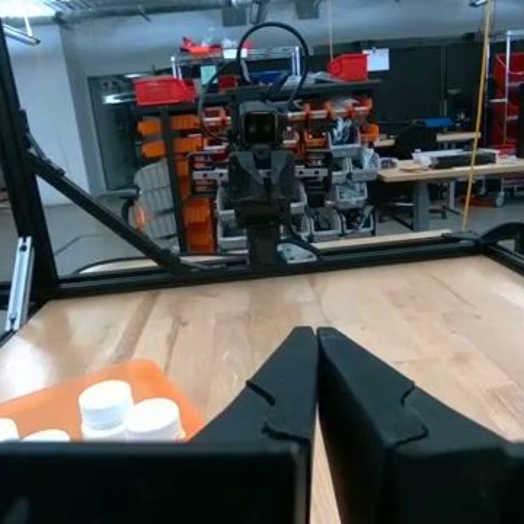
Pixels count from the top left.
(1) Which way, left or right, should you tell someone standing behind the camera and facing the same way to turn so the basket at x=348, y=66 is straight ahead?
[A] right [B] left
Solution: A
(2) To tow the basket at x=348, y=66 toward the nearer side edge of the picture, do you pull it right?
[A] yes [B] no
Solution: A
